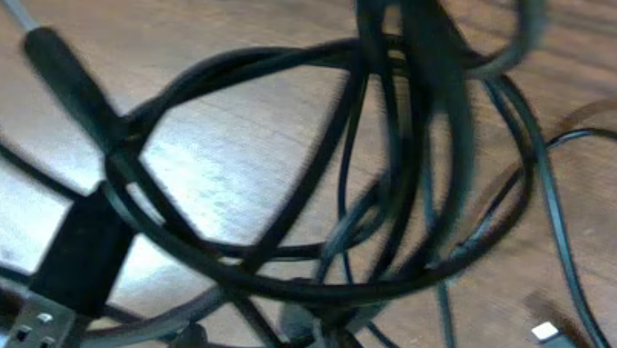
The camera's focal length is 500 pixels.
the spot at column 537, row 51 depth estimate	21.4cm
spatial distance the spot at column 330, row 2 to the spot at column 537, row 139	12.0cm
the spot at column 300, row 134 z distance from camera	27.6cm
